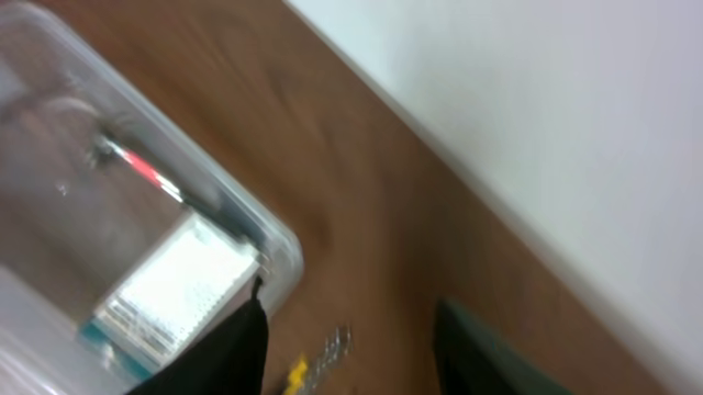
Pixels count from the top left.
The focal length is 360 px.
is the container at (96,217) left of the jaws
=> yes
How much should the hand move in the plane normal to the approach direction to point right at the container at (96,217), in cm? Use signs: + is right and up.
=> -24.9, -9.2
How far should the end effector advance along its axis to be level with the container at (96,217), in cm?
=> 23.3
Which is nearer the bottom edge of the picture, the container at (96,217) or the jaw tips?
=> the jaw tips
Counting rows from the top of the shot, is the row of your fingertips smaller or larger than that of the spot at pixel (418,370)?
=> smaller
